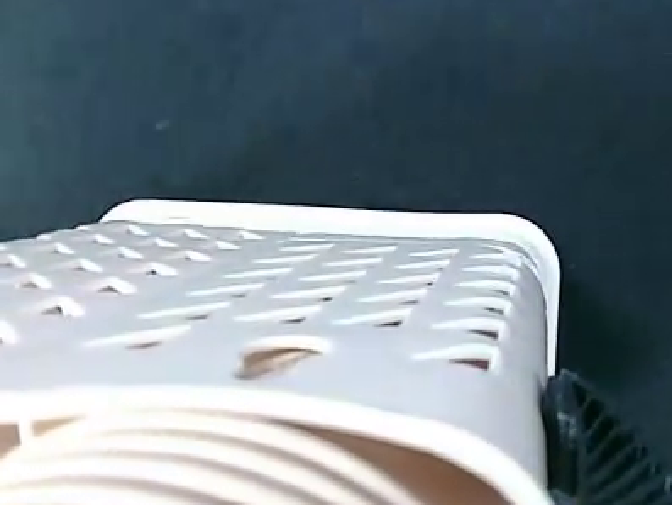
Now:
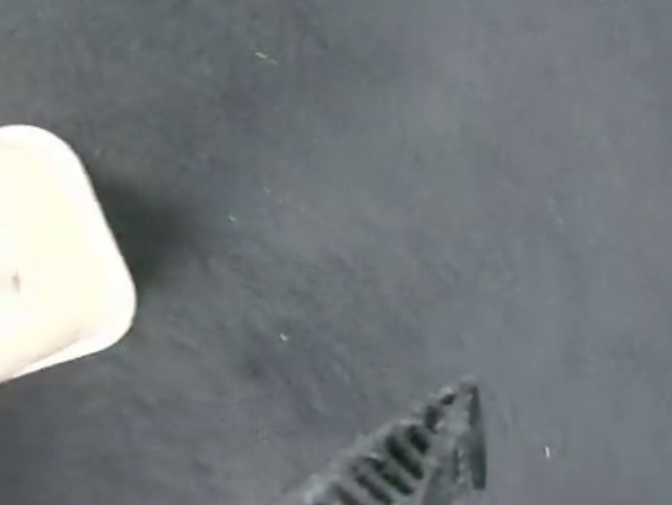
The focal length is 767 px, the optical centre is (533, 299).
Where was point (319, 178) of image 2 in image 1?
out of view
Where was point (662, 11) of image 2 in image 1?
out of view
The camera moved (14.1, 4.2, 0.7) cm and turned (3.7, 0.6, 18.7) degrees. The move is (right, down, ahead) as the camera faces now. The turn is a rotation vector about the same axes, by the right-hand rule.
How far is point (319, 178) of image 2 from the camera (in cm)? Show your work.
Same point in image 1: out of view, so can't triangulate
Depth: about 23.8 cm
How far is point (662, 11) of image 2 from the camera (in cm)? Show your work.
Same point in image 1: out of view, so can't triangulate
Depth: about 23.2 cm
